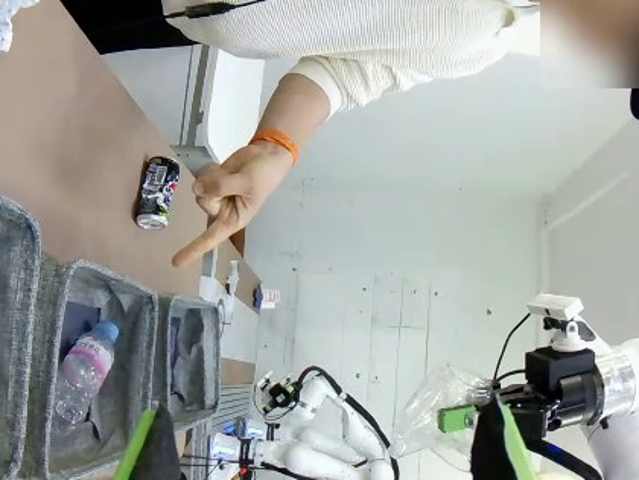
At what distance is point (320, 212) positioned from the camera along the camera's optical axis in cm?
398.8

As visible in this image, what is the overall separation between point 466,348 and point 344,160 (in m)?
1.530

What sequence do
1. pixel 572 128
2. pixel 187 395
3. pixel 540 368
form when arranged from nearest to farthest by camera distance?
pixel 540 368 → pixel 187 395 → pixel 572 128

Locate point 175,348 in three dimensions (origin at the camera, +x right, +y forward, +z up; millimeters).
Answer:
(-279, 1035, -209)

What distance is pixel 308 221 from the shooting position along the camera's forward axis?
156.55 inches

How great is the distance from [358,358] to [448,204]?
4.203ft

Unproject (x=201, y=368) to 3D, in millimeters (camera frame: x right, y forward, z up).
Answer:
(-230, 1046, -249)

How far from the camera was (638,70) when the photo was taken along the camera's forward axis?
62.3cm

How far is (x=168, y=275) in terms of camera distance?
1.005m

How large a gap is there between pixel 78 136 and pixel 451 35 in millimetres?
508

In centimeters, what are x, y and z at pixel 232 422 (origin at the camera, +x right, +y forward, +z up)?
(-38.4, 233.2, -80.6)

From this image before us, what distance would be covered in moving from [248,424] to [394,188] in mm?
2232

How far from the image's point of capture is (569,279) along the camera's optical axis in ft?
10.870

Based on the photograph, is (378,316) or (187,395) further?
(378,316)

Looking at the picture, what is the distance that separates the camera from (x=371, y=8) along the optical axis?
68.6 centimetres

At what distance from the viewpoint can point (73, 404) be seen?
56.9 cm

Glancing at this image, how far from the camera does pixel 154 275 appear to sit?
0.933 m

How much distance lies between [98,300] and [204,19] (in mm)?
407

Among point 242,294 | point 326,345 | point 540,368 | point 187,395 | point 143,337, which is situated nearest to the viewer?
point 540,368

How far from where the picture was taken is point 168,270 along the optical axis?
1005mm

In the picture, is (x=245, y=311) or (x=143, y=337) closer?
(x=143, y=337)

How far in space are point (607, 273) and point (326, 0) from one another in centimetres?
272.4

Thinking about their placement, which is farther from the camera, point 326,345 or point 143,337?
point 326,345
